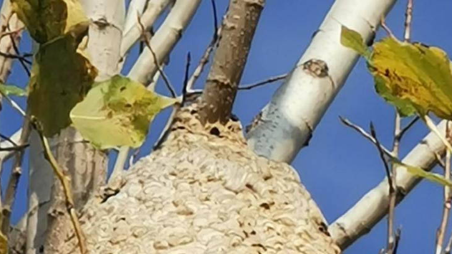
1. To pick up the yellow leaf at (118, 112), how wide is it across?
About 0.05 meters.
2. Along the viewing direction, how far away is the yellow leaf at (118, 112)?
1.46 meters.
